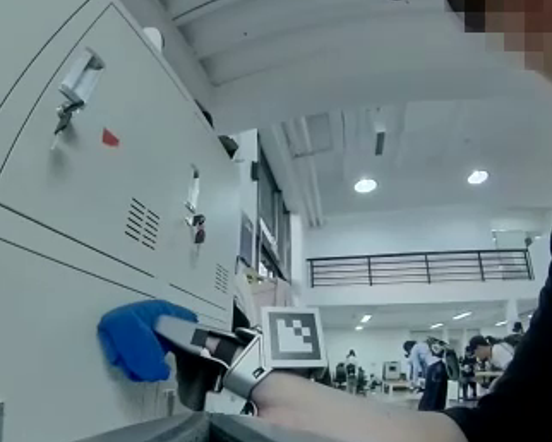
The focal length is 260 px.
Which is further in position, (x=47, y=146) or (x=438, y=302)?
(x=438, y=302)

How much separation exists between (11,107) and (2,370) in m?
0.26

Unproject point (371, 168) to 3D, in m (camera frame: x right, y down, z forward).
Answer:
(1.800, -1.016, 5.134)

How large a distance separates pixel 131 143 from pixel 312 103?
53.50 inches

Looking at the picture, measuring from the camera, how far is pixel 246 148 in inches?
98.65

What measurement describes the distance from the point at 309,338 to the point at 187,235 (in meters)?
0.33

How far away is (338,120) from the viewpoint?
446.1 cm

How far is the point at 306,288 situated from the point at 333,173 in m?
2.27

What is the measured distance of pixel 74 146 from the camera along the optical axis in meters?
0.26

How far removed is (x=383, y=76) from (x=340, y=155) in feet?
11.81

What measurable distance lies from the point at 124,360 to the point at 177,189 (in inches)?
12.92

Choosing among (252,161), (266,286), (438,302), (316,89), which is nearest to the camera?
(266,286)

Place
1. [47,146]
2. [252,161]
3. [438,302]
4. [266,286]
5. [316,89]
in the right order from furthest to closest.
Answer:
[438,302] → [252,161] → [316,89] → [266,286] → [47,146]

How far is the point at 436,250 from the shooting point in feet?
16.57

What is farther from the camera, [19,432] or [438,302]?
[438,302]

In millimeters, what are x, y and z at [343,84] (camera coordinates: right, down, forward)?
(389, -755, 1462)

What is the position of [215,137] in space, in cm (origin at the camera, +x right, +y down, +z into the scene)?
(-15.5, -22.8, 69.7)

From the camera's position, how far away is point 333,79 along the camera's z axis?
147.0 cm

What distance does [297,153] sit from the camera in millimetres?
4800

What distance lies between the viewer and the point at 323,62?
4.935 feet

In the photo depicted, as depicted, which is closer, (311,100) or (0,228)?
(0,228)

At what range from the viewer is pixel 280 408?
20.5 cm

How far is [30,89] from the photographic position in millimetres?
202
